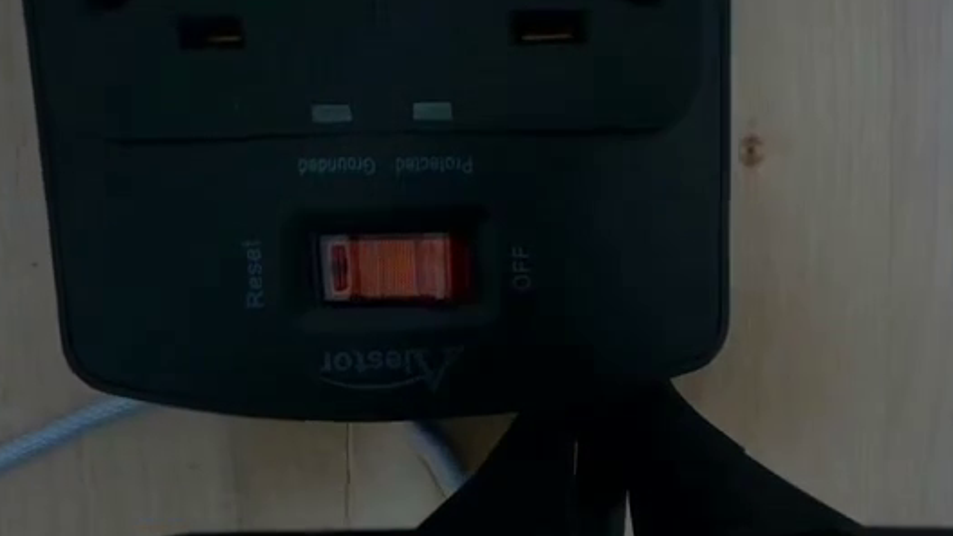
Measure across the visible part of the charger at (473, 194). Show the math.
True size ≈ 9.0 cm
Endpoints: (47, 194), (726, 194)
Apparent size = 726 - 47 = 679 px
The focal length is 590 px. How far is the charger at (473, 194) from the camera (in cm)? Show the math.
Depth = focal length · true size / apparent size = 590 · 9.0 / 679 = 7.8 cm
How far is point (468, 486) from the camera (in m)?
0.063
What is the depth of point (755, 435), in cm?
10.3
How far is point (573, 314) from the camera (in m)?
0.079
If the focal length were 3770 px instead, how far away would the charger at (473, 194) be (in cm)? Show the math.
Depth = focal length · true size / apparent size = 3770 · 9.0 / 679 = 50.0 cm
